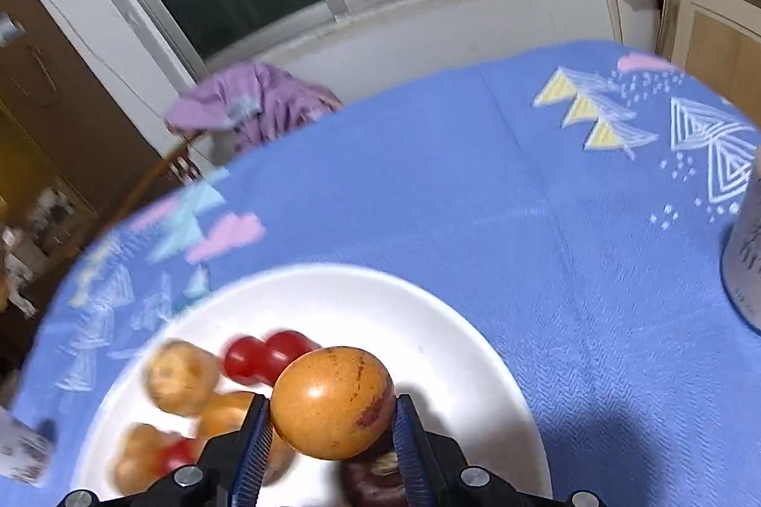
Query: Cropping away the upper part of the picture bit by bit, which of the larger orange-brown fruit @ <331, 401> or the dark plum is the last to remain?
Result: the dark plum
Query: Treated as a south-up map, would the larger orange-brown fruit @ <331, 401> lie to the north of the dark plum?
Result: no
